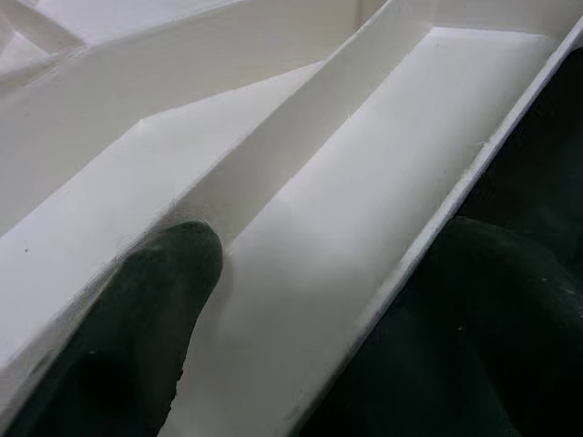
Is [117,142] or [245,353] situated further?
[117,142]

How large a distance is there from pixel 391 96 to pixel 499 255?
0.10 m

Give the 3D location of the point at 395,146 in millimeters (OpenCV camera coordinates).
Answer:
(37, -27, 141)

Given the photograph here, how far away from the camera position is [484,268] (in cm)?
7.5

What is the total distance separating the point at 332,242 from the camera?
120 millimetres

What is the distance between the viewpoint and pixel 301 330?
103 millimetres

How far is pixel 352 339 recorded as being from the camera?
78mm

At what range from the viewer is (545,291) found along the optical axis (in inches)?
2.52

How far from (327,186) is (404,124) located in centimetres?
4.3

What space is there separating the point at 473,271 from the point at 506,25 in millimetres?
142

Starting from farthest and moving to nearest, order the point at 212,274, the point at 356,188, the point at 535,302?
the point at 356,188, the point at 212,274, the point at 535,302

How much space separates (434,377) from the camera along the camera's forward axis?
82 mm

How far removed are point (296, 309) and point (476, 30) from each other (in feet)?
0.51

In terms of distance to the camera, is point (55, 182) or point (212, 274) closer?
point (212, 274)

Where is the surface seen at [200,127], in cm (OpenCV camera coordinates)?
(-4.2, -4.0, 16.3)

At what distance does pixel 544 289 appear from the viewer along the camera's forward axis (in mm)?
64

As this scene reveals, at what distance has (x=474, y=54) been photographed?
0.17m

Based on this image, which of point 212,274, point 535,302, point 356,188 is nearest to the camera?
point 535,302

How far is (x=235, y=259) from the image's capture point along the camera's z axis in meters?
0.12

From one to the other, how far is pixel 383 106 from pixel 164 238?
0.11 meters

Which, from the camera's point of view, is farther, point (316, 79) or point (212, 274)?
point (316, 79)

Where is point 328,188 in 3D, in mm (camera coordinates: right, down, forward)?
(11, -11, 133)

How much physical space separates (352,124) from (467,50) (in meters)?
0.07
